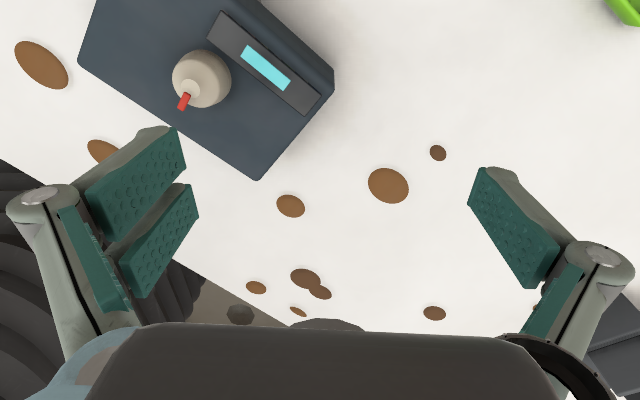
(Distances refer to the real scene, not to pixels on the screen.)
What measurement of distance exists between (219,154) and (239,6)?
91 millimetres

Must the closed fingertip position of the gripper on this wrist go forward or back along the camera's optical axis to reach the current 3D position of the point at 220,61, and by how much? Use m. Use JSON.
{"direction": "forward", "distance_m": 0.043}

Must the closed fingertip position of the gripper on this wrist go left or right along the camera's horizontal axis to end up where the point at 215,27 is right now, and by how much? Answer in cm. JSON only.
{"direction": "left", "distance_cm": 6.0}

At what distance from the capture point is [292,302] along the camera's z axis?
0.385 m

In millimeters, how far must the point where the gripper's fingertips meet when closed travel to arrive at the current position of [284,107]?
83

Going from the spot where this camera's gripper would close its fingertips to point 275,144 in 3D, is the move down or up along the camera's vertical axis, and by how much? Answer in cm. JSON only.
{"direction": "up", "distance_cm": 2.9}

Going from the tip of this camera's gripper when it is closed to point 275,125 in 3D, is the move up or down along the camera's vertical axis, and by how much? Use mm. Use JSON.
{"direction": "up", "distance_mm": 40}

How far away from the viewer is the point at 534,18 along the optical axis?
0.674ft

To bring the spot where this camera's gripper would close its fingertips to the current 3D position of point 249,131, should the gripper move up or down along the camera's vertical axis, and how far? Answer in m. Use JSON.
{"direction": "up", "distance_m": 0.037}

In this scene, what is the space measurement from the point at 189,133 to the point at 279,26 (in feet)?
0.295

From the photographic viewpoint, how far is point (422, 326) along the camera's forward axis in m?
0.406

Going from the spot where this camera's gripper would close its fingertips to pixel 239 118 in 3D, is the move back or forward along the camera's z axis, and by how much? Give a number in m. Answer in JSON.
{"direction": "forward", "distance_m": 0.067}

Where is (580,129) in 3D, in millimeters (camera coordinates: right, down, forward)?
(209, -57, 248)

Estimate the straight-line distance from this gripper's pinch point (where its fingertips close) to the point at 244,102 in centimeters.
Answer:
9.5

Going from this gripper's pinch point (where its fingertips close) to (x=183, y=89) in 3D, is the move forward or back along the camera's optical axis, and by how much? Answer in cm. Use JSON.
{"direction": "forward", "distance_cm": 3.2}

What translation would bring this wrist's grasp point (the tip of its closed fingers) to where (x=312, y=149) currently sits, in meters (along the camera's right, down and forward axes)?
(-0.010, -0.035, 0.132)

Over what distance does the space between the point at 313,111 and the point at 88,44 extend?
0.438ft

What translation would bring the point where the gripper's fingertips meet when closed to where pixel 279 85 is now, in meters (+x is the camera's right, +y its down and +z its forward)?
(-0.028, -0.059, 0.050)

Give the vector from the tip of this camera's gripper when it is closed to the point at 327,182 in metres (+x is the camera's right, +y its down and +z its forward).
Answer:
(0.003, -0.008, 0.151)

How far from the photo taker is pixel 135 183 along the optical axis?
98 mm
